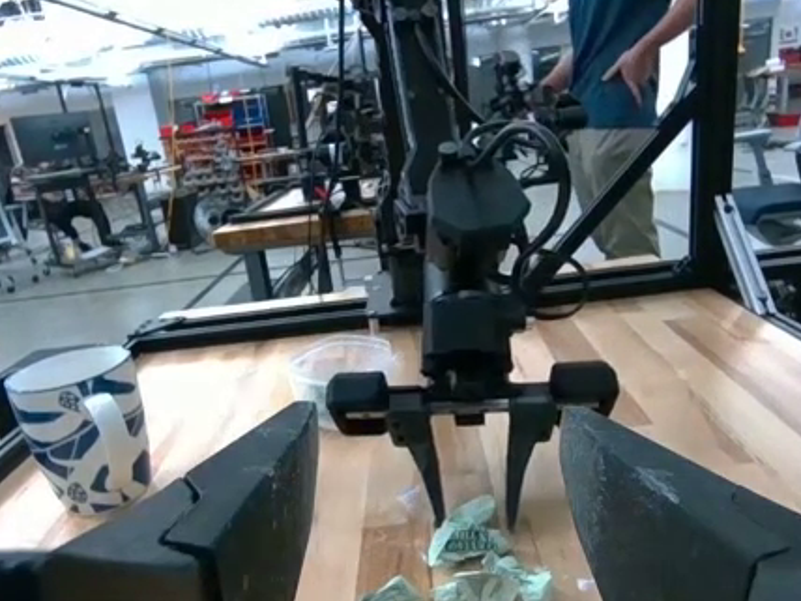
Question: Is the fingertip distance to the cup shorter than 24 centimetres?
Answer: Nope.

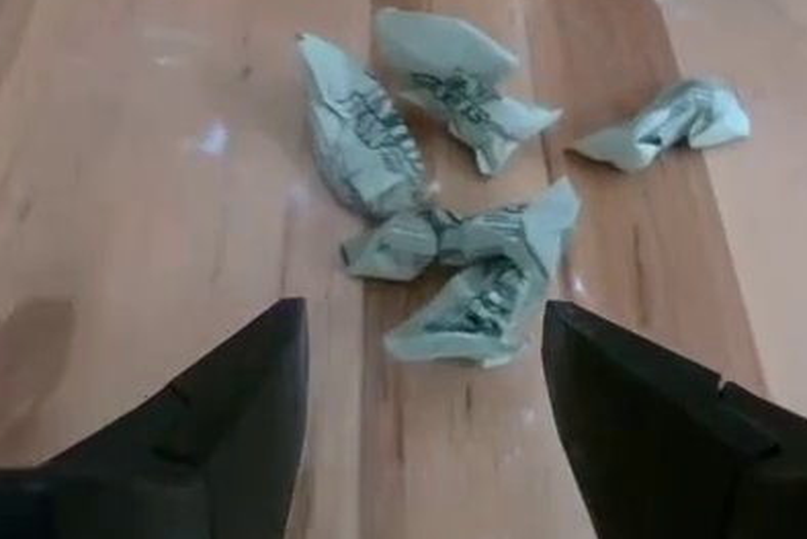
Question: Is the fingertip distance to the crumpled green-white packets at column 381, row 154 shorter than 2 centimetres?
Answer: Nope.

